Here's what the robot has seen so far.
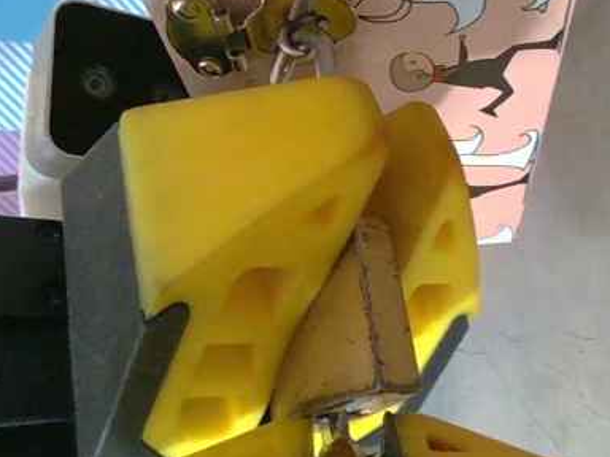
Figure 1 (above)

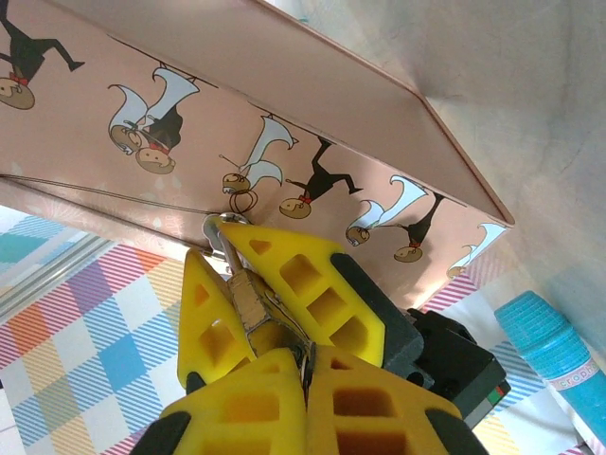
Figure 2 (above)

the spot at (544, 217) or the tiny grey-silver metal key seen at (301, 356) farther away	spot at (544, 217)
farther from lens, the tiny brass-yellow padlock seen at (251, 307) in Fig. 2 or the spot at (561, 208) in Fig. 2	spot at (561, 208) in Fig. 2
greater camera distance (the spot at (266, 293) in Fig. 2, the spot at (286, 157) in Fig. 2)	spot at (286, 157) in Fig. 2
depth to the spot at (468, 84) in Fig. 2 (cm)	22.1
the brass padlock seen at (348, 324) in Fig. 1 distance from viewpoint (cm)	8.5
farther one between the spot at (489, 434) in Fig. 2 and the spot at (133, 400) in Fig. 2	spot at (133, 400) in Fig. 2
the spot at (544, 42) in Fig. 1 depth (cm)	12.4
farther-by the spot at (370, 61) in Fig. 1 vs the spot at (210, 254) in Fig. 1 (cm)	5.0
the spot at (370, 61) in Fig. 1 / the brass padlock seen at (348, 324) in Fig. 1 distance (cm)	6.4
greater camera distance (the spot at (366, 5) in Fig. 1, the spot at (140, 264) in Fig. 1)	spot at (366, 5) in Fig. 1
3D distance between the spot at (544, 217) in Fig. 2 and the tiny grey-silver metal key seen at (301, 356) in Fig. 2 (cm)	21.4
